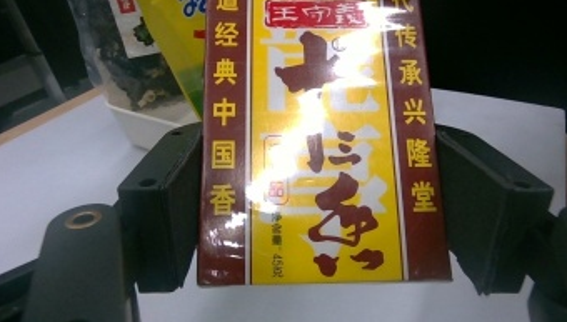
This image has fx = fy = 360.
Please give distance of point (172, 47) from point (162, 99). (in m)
0.112
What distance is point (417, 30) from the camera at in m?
0.092
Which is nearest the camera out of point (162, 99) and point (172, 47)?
point (172, 47)
